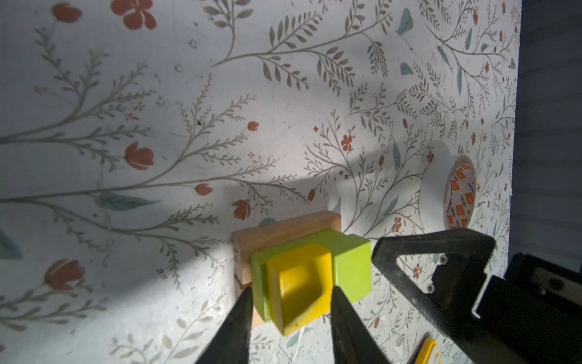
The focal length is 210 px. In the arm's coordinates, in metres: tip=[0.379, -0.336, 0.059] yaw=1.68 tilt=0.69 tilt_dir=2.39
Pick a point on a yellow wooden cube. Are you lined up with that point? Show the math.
Yellow wooden cube: at (296, 267)
Spot straight below the gripper: (289, 300)
Gap right in the image ≈ 0.003 m
Gap up in the image ≈ 0.015 m
Image right, in the arm's axes = (cos(yaw), sin(yaw)) = (cos(1.68), sin(1.68)) = (-0.109, 0.994)
Image up, in the arm's axes = (-sin(yaw), cos(yaw)) = (-0.994, -0.109)
Move = gap right × image right + gap up × image up = 0.003 × (-0.109, 0.994) + 0.015 × (-0.994, -0.109) = (-0.015, 0.001) m
New position = tip + move = (0.379, -0.336) + (-0.015, 0.001) = (0.364, -0.335) m
Length of the move = √((-0.015)² + 0.001²) = 0.015 m
Lined up (within 0.02 m)? 0.015 < 0.02, so yes
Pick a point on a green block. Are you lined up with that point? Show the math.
Green block: at (351, 271)
Spot straight below the gripper: (289, 300)
Gap right in the image ≈ 0.039 m
Gap up in the image ≈ 0.005 m
Image right, in the arm's axes = (cos(yaw), sin(yaw)) = (cos(1.68), sin(1.68)) = (-0.109, 0.994)
Image up, in the arm's axes = (-sin(yaw), cos(yaw)) = (-0.994, -0.109)
Move = gap right × image right + gap up × image up = 0.039 × (-0.109, 0.994) + 0.005 × (-0.994, -0.109) = (-0.009, 0.038) m
New position = tip + move = (0.379, -0.336) + (-0.009, 0.038) = (0.370, -0.298) m
Length of the move = √((-0.009)² + 0.038²) = 0.039 m
Lined up (within 0.02 m)? 0.039 ≥ 0.02, so no
